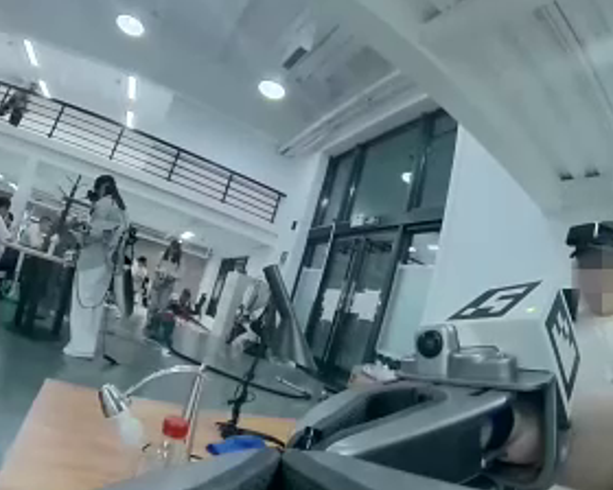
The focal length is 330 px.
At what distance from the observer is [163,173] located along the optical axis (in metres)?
5.217

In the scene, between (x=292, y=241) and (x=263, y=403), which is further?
(x=292, y=241)

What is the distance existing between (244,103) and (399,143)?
268.6 cm

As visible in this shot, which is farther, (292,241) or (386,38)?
(292,241)

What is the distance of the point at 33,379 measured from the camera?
1.736 meters

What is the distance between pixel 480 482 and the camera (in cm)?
14.4

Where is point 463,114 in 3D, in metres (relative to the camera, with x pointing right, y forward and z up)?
(1.001, 2.011, 0.850)

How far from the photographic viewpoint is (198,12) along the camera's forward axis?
432.0 cm

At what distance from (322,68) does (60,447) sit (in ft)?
18.521

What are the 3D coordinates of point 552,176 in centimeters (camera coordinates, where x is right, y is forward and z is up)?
(211.1, 253.7, 64.1)

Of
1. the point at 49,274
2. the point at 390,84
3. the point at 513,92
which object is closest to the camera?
the point at 513,92

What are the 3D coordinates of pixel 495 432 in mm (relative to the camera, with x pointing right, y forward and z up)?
(92, 132, -86)

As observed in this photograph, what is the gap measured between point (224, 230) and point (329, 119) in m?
2.633

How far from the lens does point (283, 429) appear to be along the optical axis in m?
1.021

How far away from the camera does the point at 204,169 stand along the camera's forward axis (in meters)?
5.523

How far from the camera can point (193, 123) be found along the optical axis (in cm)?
543.3

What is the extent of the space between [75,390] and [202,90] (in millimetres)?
5502

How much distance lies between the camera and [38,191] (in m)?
4.274

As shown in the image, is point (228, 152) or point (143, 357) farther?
point (228, 152)

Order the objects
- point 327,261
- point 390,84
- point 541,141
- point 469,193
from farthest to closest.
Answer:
point 327,261 → point 390,84 → point 469,193 → point 541,141

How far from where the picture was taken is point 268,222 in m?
6.050

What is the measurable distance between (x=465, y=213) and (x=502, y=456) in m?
3.735

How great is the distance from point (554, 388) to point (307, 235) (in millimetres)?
5856
